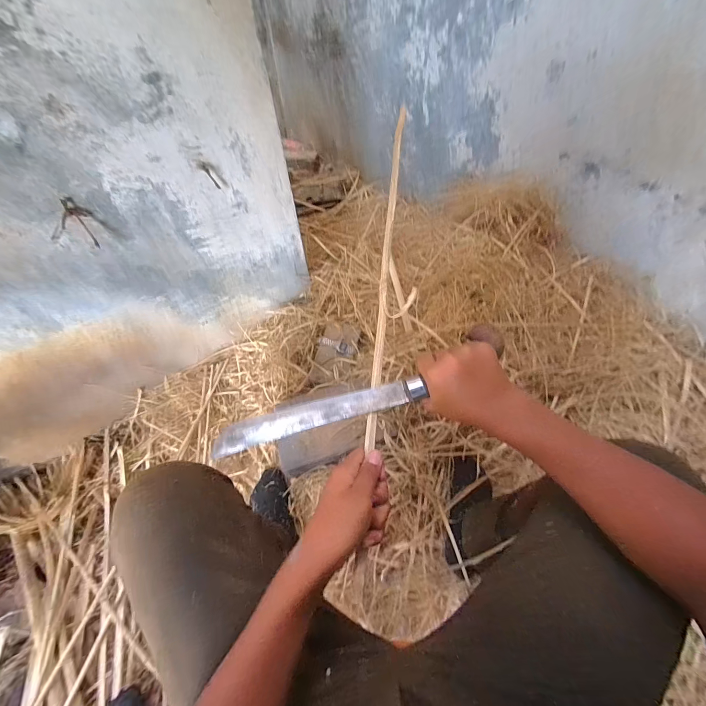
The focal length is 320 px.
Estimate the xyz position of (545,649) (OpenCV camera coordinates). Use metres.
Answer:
(0.205, 0.316, 0.340)

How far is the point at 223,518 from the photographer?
1.209ft

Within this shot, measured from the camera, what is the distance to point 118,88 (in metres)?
0.499

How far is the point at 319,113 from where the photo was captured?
1600 millimetres

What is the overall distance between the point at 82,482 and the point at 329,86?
1.733 metres

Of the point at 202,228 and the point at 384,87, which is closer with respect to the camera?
the point at 202,228

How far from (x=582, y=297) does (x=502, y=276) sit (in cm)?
22.0

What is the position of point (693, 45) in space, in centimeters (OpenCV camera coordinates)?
(64.4, -58.2, 60.3)

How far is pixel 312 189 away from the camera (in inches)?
62.24

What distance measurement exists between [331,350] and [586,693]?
2.472 ft

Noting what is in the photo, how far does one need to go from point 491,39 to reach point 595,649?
1.255 m

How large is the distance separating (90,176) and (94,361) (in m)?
0.415

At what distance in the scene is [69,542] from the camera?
28.47 inches

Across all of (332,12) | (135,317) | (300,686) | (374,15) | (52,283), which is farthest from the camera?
(332,12)

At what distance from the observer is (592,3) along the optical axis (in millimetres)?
665

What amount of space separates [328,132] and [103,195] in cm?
136.1

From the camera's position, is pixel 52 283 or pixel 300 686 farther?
pixel 52 283

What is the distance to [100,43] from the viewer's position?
45.9 cm

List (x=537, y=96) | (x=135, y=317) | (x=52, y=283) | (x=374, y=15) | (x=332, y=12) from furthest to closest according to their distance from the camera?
(x=332, y=12)
(x=374, y=15)
(x=537, y=96)
(x=135, y=317)
(x=52, y=283)

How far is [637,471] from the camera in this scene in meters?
0.298

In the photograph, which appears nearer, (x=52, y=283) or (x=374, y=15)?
(x=52, y=283)

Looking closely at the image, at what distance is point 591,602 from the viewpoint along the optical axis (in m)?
0.328

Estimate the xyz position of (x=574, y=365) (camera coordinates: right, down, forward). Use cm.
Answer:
(54.3, 3.1, 78.4)
